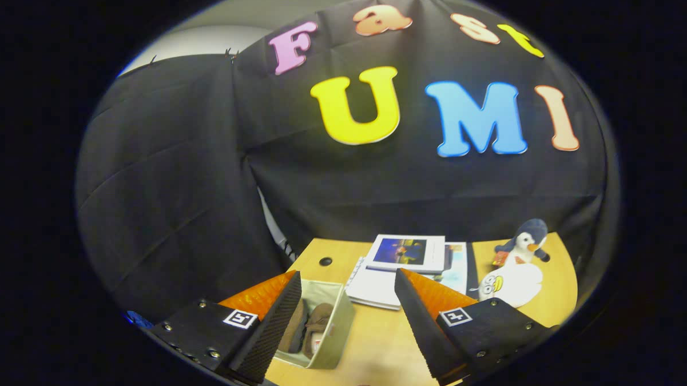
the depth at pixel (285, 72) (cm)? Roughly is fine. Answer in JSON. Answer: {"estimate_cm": 64}
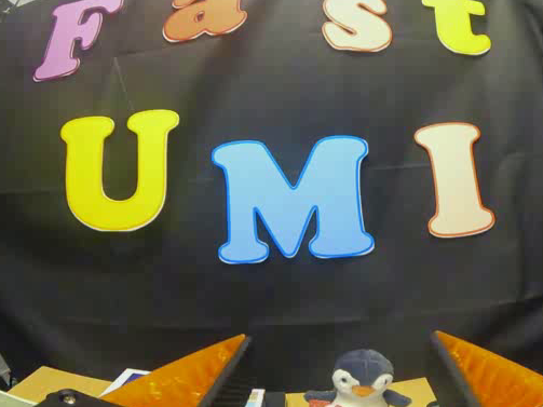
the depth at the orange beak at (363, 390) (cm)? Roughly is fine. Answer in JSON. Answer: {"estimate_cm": 45}
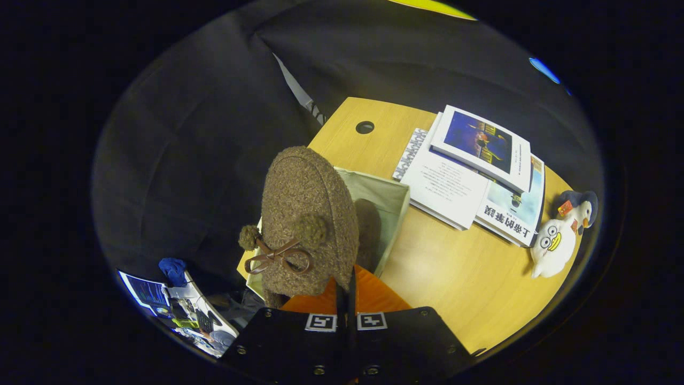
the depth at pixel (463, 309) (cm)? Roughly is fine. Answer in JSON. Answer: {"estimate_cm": 25}
